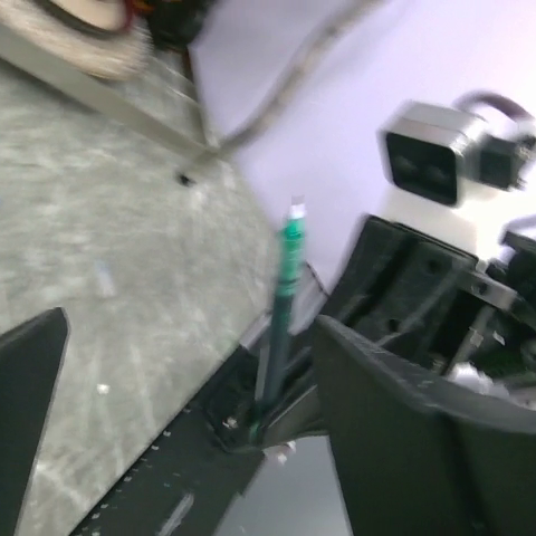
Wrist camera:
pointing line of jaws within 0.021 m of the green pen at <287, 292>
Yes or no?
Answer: no
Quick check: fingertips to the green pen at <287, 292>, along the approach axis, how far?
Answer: Estimated 0.017 m.
